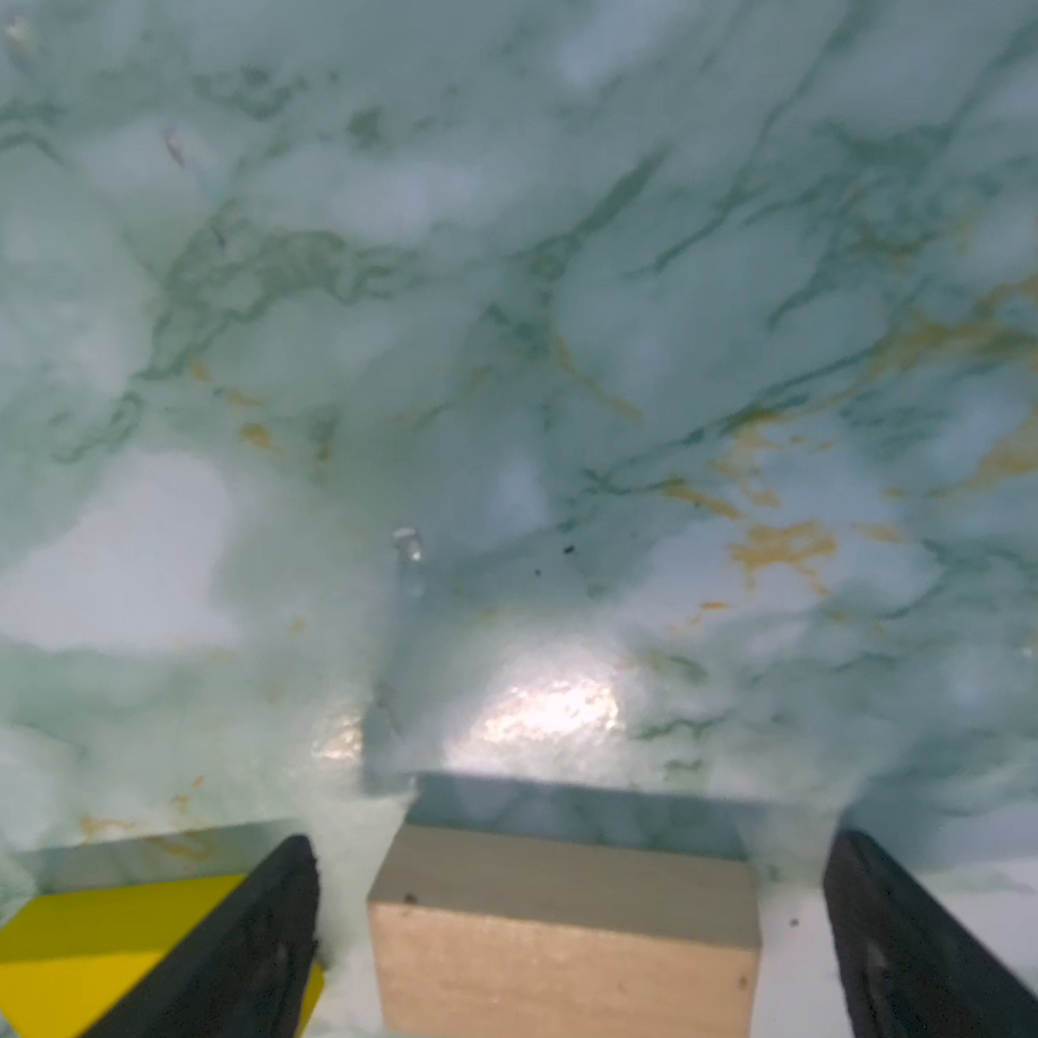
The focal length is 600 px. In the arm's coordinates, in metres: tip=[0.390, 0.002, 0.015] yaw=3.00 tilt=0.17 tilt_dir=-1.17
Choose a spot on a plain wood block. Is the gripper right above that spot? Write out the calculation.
Plain wood block: at (564, 941)
Spot straight below the gripper: (562, 869)
Offset right in the picture ~ 0.001 m
Offset up in the picture ~ -0.004 m
Picture right, in the arm's axes = (cos(yaw), sin(yaw)) = (cos(3.00), sin(3.00)) = (-0.990, 0.141)
Picture up, in the arm's axes = (-sin(yaw), cos(yaw)) = (-0.141, -0.990)
Move = offset right * picture right + offset up * picture up = 0.001 * (-0.990, 0.141) + (-0.004) * (-0.141, -0.990) = (0.000, 0.004) m
Goal = tip + move = (0.390, 0.002) + (0.000, 0.004) = (0.390, 0.006) m
Length of the move = sqrt(0.000**2 + 0.004**2) = 0.004 m
Lined up (within 0.02 m)? 0.004 < 0.02, so yes
